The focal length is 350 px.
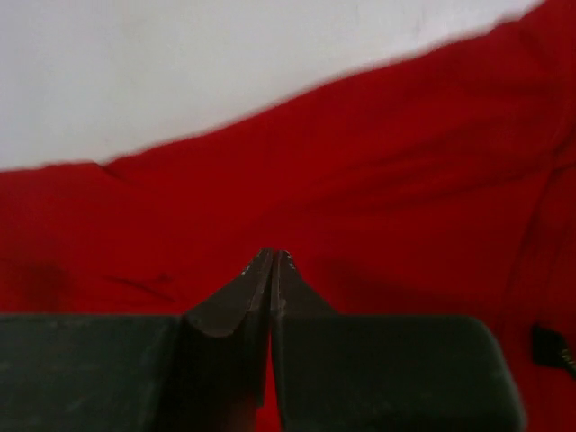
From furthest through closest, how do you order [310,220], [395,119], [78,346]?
1. [310,220]
2. [395,119]
3. [78,346]

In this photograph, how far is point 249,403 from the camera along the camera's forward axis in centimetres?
8.2

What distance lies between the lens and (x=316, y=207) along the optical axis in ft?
0.627

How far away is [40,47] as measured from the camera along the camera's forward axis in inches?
13.17

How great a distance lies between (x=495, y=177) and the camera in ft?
0.475

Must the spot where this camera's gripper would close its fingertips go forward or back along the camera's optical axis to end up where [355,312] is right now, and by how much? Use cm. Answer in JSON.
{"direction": "forward", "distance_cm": 3.4}

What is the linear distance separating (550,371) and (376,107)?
134 millimetres

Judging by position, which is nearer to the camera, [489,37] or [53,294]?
[489,37]

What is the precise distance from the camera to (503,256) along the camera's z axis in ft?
0.479

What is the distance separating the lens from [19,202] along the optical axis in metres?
0.359

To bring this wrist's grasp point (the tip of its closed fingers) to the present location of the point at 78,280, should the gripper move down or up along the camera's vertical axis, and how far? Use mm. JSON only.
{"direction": "down", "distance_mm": 41}

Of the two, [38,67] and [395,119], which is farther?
[38,67]

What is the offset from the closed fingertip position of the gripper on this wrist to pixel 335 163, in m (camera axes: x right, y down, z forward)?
(0.030, -0.046, 0.032)

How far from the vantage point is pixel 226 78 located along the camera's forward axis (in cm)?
22.0

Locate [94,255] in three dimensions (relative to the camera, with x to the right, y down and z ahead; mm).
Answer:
(-174, 30, 315)

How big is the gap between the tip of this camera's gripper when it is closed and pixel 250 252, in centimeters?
7.2

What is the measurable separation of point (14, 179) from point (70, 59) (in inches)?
5.96

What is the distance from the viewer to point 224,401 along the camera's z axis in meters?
0.063

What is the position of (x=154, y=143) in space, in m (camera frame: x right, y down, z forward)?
(-0.101, -0.059, 0.265)

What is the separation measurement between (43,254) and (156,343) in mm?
404

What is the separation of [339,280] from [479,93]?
0.351 ft

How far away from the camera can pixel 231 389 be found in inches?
2.44

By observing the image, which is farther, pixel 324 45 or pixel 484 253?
pixel 324 45

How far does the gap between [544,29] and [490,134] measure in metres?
0.042

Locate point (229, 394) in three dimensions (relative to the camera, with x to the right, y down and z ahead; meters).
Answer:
(-0.011, 0.031, 0.063)

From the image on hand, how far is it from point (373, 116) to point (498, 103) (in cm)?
5.1

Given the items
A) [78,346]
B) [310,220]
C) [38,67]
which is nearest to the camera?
[78,346]
